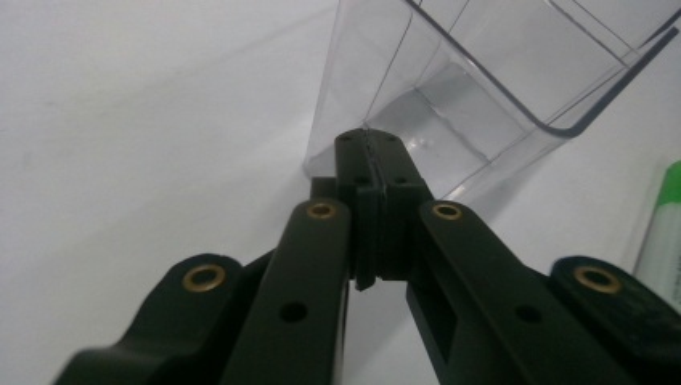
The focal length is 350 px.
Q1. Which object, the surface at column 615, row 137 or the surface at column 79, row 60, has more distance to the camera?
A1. surface at column 615, row 137

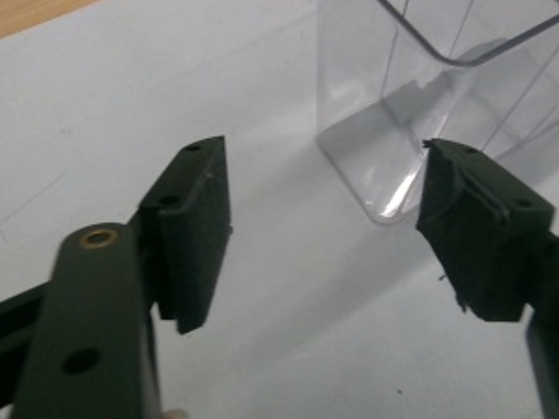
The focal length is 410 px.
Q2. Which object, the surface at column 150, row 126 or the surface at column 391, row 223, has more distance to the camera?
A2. surface at column 150, row 126

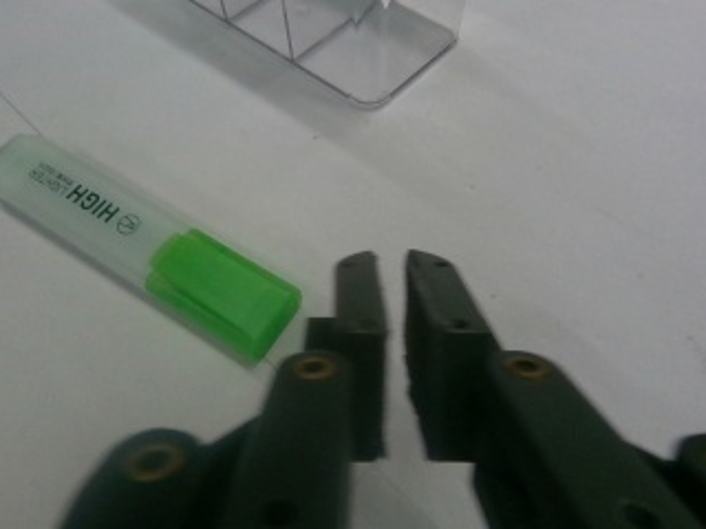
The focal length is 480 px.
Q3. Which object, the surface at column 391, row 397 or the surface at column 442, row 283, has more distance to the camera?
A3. surface at column 391, row 397

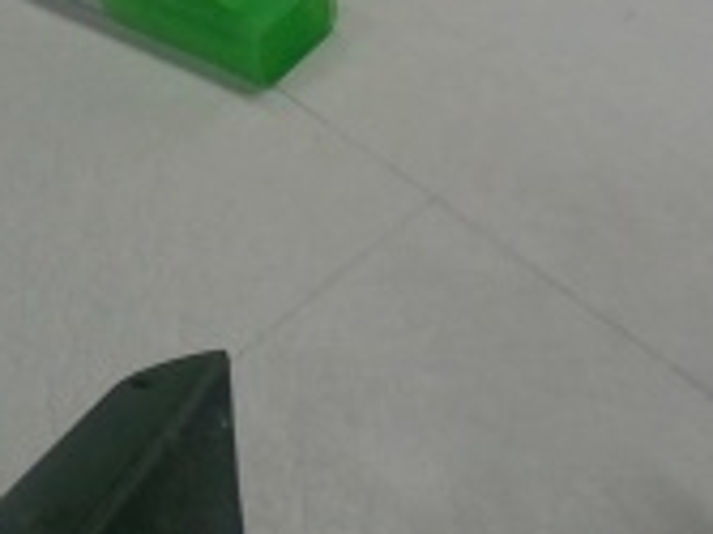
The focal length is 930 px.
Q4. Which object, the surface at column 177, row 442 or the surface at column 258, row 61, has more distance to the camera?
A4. surface at column 258, row 61

